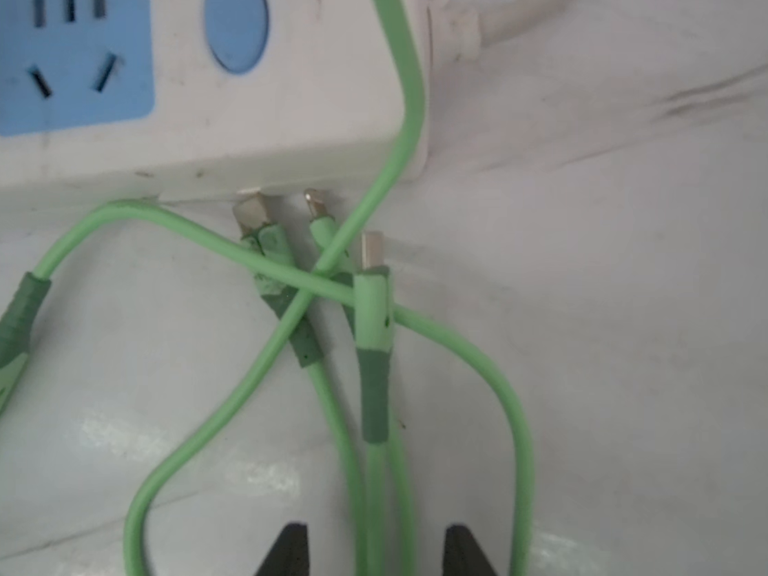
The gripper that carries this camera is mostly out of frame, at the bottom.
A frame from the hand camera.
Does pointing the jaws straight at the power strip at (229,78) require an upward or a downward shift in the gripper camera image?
Camera frame says up.

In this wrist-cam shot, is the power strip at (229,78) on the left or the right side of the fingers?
Left, as far as I can tell.

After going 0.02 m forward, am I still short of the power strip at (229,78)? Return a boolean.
true

